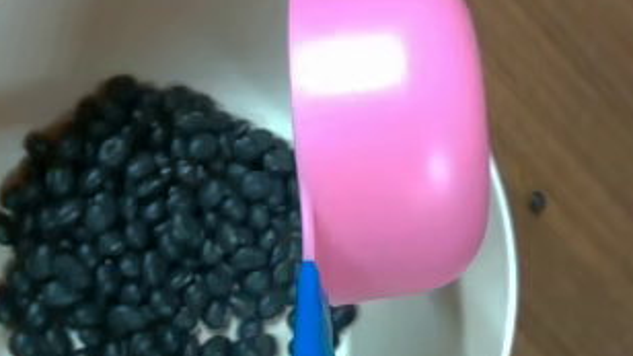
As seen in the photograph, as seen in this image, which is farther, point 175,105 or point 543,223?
point 543,223

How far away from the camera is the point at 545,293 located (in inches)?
12.35

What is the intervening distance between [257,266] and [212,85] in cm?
6.3

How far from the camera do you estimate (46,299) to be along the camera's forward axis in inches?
7.60

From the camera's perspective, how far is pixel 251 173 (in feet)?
0.735

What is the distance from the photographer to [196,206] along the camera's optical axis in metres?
0.214

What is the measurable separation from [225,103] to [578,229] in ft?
0.643

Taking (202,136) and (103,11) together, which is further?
(202,136)

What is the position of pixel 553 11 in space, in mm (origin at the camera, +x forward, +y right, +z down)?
(364, 127, -88)

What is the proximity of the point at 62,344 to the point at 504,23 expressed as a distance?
266 millimetres

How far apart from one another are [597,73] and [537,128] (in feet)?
0.182

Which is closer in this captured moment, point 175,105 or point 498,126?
point 175,105

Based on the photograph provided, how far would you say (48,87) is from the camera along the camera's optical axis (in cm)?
20.2

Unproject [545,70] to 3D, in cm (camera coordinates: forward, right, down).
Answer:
(35.1, 11.9, -5.5)

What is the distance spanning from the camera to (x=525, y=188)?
1.071 ft

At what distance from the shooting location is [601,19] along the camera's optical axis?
14.73 inches

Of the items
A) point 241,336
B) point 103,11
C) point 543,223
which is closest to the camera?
point 103,11

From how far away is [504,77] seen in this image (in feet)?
1.119

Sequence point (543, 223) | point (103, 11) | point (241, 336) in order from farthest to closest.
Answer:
point (543, 223) → point (241, 336) → point (103, 11)

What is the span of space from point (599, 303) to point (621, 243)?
0.036 m

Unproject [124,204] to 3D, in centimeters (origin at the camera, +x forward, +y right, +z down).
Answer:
(20.8, -5.9, 0.9)

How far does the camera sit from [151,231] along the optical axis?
8.14 inches
